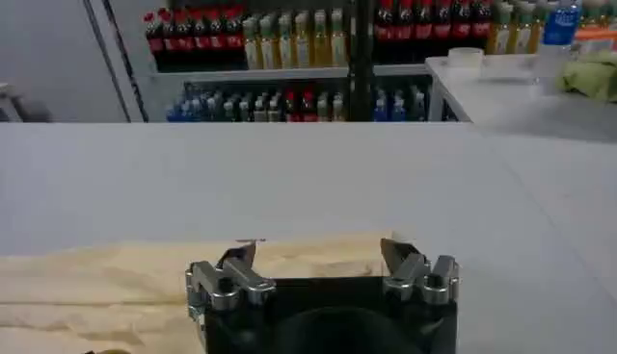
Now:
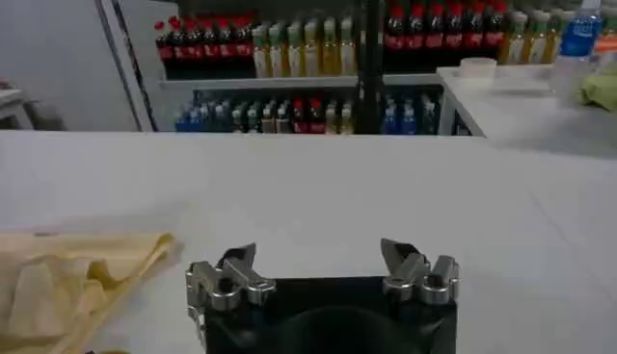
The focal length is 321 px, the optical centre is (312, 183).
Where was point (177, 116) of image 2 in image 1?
[169, 109]
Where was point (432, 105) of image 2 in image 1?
[421, 95]
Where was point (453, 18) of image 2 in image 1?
[441, 9]
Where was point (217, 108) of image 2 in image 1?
[209, 100]
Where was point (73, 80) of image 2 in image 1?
[60, 74]
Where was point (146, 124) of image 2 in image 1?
[136, 117]
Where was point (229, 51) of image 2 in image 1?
[220, 43]
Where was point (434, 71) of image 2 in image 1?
[423, 62]
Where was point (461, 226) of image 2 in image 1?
[448, 204]
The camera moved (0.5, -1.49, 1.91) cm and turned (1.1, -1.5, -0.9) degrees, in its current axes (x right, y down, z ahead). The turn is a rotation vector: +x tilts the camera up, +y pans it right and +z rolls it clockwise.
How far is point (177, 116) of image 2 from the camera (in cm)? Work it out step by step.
In image 1: (169, 109)
Lens distortion: small
With the camera's turn undone = (169, 109) rotated by (-1.1, 1.5, 0.9) degrees = (181, 114)
Shift in x = 181 - 177 = 4 px, too small to triangulate
Estimated depth ≈ 151.0 cm
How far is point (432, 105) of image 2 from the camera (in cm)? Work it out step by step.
In image 1: (421, 95)
Lens distortion: small
With the camera's turn undone = (421, 95) rotated by (-1.1, 1.5, 0.9) degrees = (431, 103)
Shift in y = 103 - 105 = -2 px, too small to triangulate
Estimated depth ≈ 130.4 cm
